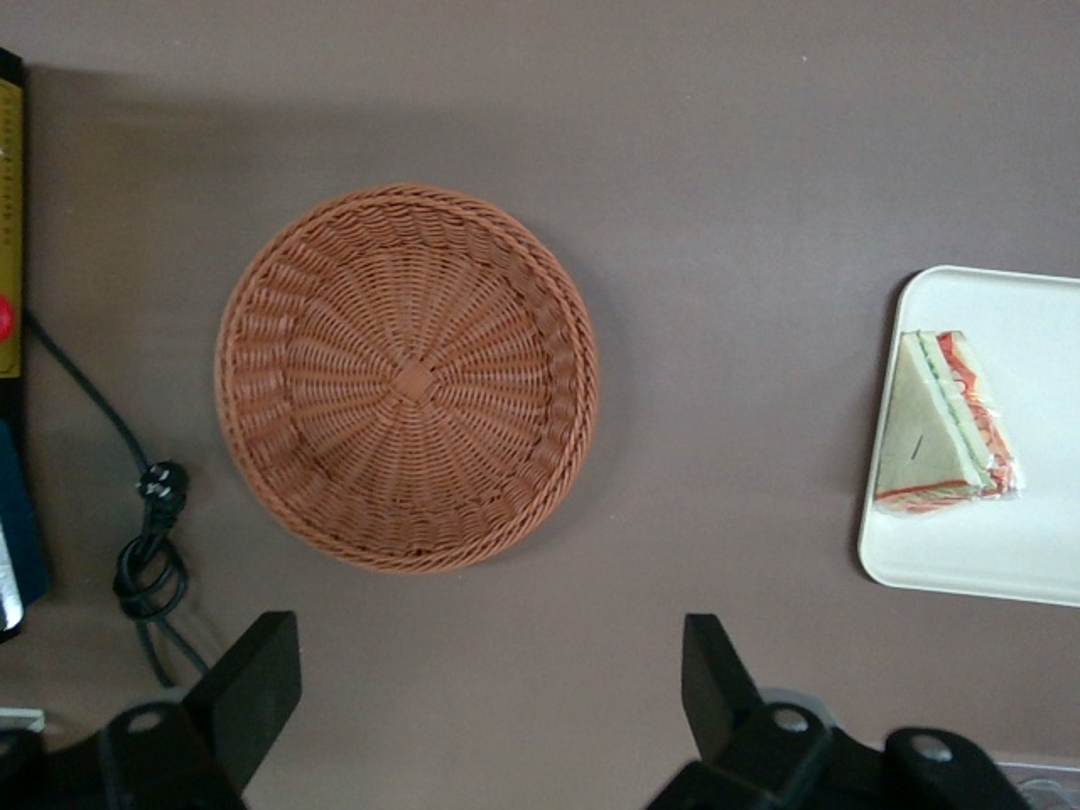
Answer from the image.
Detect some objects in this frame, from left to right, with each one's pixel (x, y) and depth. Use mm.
brown wicker basket: [407, 375]; 532 mm
sandwich: [944, 442]; 467 mm
white tray: [1025, 329]; 528 mm

